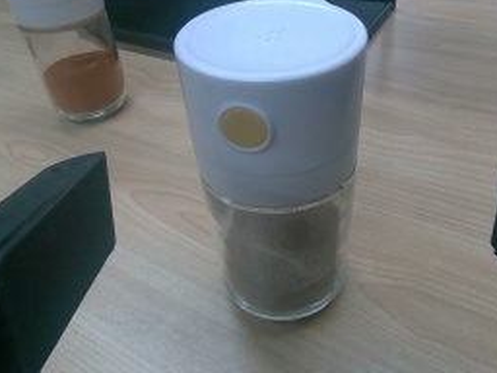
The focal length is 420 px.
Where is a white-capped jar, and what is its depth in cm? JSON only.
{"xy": [276, 148], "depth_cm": 12.1}
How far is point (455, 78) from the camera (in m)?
0.366
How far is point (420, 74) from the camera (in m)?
0.377
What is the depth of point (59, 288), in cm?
7.2
